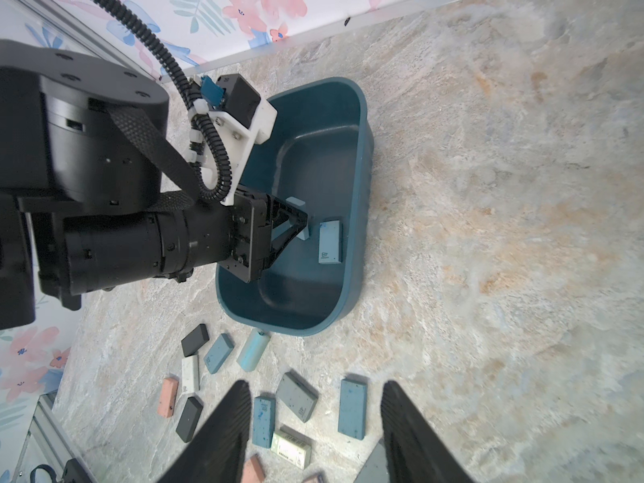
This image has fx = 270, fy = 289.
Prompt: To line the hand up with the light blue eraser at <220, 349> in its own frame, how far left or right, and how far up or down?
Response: 0.128m left; 0.188m down

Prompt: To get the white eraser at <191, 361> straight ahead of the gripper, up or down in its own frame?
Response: Down

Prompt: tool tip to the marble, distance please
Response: About 0.210m

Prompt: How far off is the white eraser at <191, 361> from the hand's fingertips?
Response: About 0.349m

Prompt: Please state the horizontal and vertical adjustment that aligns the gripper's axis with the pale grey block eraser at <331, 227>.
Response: 0.013m right; 0.036m down

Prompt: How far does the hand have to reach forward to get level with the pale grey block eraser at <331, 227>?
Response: About 0.218m

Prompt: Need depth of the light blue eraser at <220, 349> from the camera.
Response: About 0.355m

